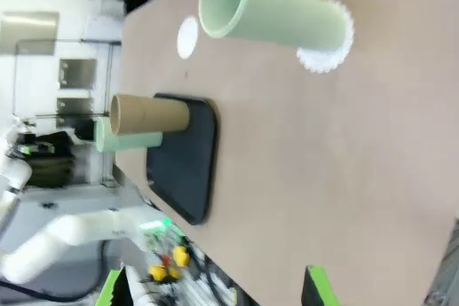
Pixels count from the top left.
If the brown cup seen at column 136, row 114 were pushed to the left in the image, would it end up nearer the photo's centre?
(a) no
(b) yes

a

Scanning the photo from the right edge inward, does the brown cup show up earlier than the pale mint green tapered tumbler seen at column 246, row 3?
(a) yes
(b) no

b

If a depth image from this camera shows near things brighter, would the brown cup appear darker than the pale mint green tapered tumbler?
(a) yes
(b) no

a

